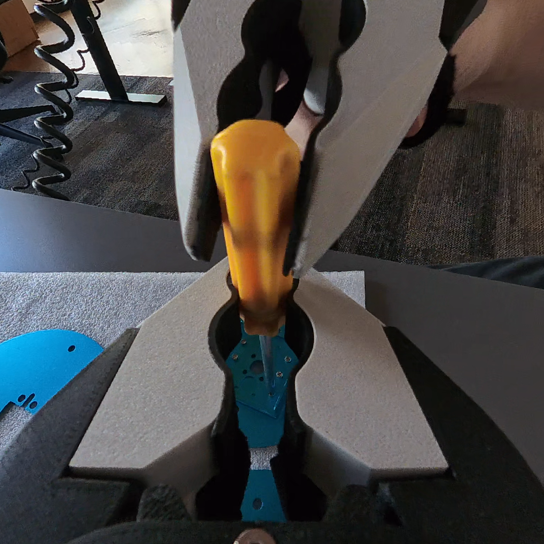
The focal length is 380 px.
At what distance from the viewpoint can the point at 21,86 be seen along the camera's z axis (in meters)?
2.45

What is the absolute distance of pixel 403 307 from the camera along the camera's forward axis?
21.8 centimetres

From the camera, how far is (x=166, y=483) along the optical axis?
2.51 inches

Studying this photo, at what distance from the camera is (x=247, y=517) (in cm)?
15.6

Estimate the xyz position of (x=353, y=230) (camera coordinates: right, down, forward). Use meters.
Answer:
(0.268, -0.134, 1.250)

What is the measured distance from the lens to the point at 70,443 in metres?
0.07

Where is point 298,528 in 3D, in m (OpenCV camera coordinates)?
(0.004, 0.036, 0.051)

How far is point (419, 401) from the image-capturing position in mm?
75

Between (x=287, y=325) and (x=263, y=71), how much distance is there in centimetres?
7.8

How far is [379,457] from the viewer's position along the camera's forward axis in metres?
0.06

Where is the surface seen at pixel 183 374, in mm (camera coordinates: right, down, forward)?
(-19, 22, 81)

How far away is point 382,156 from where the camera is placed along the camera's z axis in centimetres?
8.7

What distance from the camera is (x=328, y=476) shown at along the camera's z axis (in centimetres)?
6.8
